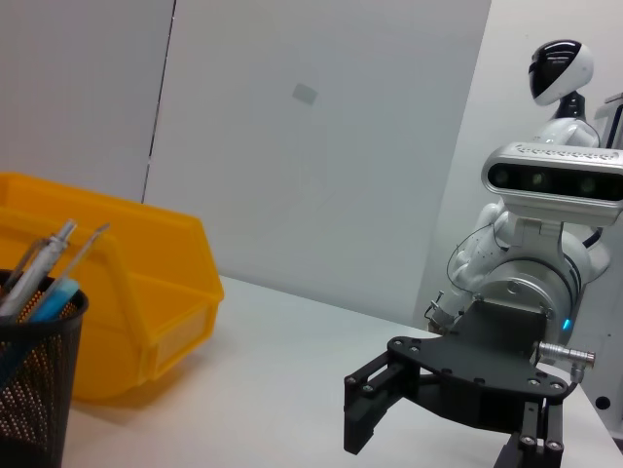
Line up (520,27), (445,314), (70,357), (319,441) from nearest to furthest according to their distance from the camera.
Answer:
(70,357)
(319,441)
(445,314)
(520,27)

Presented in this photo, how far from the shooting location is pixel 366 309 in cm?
79.9

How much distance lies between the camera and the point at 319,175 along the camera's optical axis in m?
0.788

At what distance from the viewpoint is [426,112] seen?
0.757 metres

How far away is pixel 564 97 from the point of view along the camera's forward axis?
1.953 m

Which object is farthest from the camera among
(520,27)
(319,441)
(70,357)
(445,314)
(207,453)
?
(520,27)

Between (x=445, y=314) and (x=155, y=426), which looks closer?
(x=155, y=426)

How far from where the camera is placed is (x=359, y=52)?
2.495 feet

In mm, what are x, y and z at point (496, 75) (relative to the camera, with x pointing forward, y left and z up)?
(2340, -753, 631)

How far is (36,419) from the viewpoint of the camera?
276mm

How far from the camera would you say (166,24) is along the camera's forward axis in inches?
31.00

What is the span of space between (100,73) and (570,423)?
0.609 meters

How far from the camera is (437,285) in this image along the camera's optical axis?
241.1 centimetres

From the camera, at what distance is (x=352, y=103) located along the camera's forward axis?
0.770 metres

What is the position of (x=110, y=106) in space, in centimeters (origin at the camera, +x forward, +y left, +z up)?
(71.1, 23.1, 15.5)

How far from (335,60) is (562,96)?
143.9 cm

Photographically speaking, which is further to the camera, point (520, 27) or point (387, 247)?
point (520, 27)

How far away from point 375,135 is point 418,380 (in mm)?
505

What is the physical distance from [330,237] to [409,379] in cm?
48.7

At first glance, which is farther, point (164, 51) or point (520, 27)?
point (520, 27)

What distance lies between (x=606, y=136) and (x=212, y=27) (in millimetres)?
1543

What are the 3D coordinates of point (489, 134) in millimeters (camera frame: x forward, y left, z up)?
(2378, -736, 409)

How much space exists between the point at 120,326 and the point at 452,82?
537 mm
